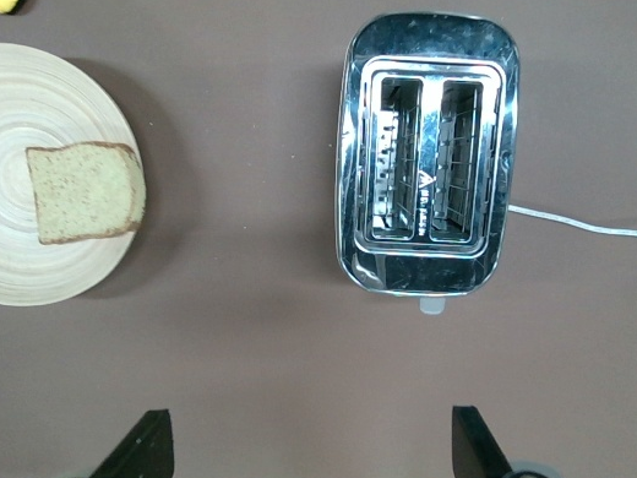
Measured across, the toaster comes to 6in.
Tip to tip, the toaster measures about 10in.
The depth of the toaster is 16in.
